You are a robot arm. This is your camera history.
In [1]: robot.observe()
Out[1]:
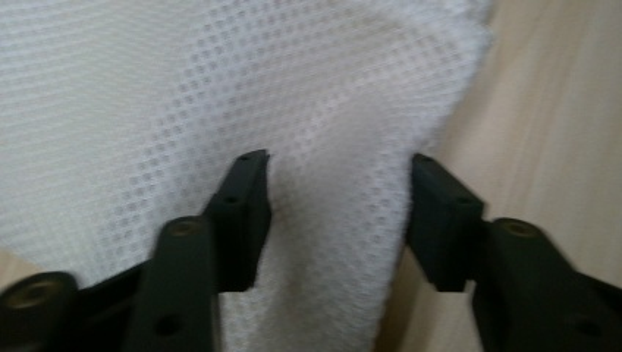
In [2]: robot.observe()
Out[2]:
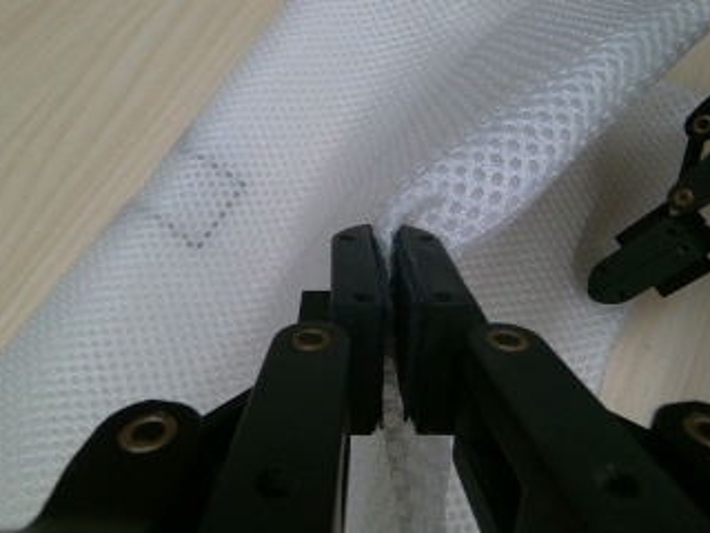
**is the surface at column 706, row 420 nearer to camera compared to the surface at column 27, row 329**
yep

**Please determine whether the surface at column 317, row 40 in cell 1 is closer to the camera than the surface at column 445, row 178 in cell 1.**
nope

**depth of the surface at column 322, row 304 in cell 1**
9.5cm

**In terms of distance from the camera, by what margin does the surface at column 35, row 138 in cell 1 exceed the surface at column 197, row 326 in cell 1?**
7.6cm

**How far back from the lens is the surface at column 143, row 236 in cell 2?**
19.0cm

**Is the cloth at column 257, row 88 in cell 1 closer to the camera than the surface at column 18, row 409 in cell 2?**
yep

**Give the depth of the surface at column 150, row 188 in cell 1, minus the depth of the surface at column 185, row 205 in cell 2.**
-8.5cm

